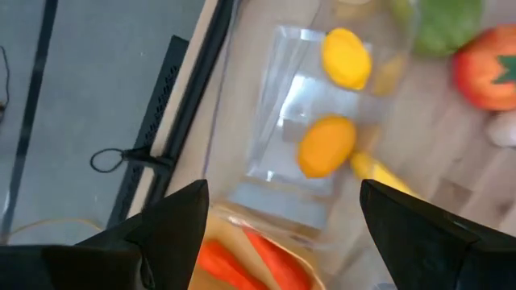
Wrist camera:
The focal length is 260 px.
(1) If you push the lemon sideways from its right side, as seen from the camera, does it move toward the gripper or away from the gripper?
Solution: toward the gripper
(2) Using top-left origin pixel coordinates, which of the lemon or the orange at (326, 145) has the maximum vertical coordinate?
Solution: the orange
